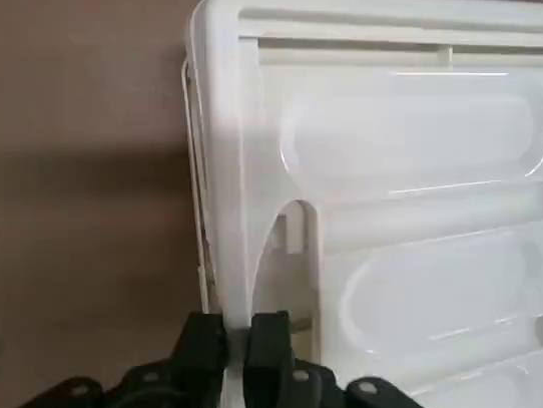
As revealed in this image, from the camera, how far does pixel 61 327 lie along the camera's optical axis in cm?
22.9

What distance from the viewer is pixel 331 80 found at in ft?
0.504

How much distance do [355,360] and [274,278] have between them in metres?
0.057

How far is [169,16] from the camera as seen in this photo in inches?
8.23

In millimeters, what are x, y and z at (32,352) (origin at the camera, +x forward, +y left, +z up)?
(228, 144, -90)

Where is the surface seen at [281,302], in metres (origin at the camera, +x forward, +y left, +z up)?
(0.165, -0.004, -0.042)

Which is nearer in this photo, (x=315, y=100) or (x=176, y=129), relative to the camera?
(x=315, y=100)

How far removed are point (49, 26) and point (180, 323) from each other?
18.4 cm

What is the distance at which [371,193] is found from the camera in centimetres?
16.8

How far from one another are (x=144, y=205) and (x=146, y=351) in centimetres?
9.7

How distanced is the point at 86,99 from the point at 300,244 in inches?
5.57

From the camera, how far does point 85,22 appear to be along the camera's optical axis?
200 millimetres

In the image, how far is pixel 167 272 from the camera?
23.8 centimetres

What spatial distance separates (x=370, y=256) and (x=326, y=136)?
0.057 m

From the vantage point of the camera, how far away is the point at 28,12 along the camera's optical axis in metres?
0.193

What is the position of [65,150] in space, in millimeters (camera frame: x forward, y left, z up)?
(210, 113, 29)

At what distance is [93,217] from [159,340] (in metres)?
0.090

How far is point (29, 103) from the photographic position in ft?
0.659

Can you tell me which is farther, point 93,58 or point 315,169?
point 93,58

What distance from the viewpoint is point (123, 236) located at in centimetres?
22.7

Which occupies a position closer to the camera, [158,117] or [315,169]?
[315,169]
